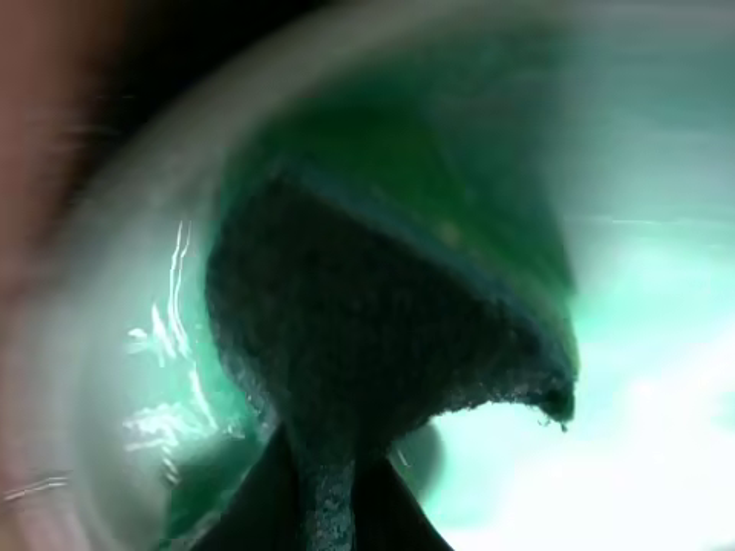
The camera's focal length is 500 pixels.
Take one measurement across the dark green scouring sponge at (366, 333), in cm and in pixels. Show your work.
Real span: about 6.7 cm
Endpoints: (213, 328), (573, 341)
Span in pixels = sqrt((573 - 213)^2 + (341 - 328)^2) = 360 px
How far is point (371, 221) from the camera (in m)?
0.08
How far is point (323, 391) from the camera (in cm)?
7.6
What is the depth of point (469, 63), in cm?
7.0
